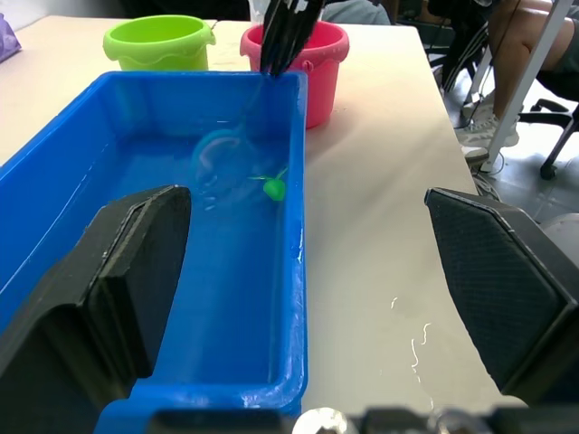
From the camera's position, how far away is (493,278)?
7.0cm

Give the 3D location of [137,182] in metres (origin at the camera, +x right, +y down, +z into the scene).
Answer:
(-0.129, -0.029, 0.306)

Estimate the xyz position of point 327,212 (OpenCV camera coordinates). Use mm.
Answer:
(33, -2, 284)

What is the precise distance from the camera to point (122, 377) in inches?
2.53

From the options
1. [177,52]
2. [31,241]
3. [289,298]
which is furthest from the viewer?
[177,52]

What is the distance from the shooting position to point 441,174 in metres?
0.328

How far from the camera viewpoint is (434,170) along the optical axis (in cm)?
33.3

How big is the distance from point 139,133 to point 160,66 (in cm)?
7.0

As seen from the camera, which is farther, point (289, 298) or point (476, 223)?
point (289, 298)

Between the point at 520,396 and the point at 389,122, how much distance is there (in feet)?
1.218

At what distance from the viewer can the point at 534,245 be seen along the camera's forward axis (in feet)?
0.208

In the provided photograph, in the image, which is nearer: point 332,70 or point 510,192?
point 332,70

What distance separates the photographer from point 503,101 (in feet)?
4.168

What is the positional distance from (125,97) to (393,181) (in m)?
0.260

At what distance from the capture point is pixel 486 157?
4.467 feet

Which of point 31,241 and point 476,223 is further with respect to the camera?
point 31,241

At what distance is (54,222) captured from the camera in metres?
0.253

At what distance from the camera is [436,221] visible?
9.5 cm

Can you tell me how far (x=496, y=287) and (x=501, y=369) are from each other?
1.6 centimetres

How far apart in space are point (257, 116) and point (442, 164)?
183mm

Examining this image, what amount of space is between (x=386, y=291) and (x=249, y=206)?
117mm

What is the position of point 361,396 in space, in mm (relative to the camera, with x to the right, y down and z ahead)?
(38, 92, 180)

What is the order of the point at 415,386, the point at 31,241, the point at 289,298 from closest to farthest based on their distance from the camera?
the point at 289,298 < the point at 415,386 < the point at 31,241
